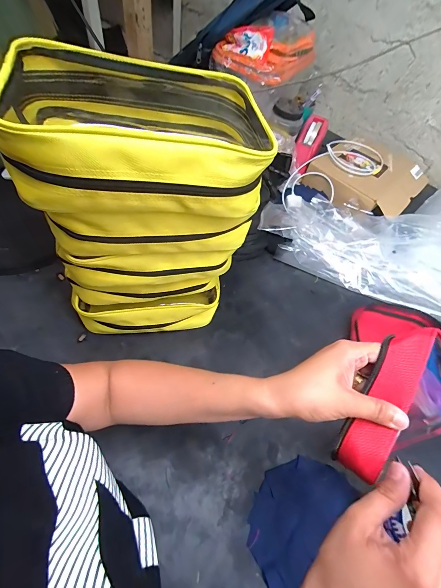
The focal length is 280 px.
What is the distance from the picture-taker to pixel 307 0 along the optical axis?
36.83 inches

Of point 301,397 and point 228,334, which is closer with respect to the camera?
point 301,397

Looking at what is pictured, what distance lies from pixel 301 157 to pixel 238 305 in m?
0.49

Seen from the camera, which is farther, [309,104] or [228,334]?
[309,104]

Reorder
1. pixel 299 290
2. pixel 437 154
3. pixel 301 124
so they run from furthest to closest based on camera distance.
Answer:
1. pixel 437 154
2. pixel 301 124
3. pixel 299 290

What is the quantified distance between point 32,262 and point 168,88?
41.3 cm

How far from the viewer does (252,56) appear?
2.401 ft

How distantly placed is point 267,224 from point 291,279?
0.472 ft

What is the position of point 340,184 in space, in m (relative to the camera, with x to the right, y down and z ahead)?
(0.319, -0.291, 0.756)

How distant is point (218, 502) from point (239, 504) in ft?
0.10

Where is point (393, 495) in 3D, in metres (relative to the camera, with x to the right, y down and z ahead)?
(0.133, 0.155, 0.219)

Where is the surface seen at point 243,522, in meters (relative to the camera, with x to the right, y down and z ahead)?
(0.032, 0.319, 0.393)

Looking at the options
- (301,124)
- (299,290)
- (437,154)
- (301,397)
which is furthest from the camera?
(437,154)

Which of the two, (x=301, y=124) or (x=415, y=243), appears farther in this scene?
(x=301, y=124)

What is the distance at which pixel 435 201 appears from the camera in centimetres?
81.3

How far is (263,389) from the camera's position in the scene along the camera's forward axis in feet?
0.86

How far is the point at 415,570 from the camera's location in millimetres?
178

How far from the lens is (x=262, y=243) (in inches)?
25.11

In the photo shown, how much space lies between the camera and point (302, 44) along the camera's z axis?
765 mm

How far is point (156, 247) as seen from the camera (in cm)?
34.1

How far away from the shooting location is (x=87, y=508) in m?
0.22

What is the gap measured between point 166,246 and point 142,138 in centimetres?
13.7

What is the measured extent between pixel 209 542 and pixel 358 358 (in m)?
0.33
